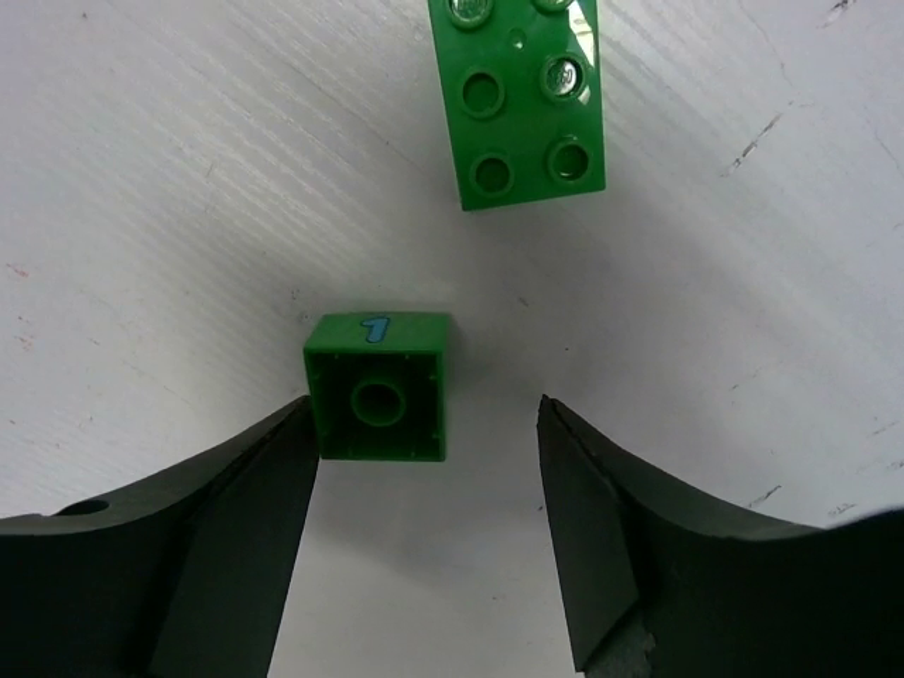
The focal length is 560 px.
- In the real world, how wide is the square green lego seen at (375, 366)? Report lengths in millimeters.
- 32 millimeters
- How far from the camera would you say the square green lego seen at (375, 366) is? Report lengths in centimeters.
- 13.2 centimeters
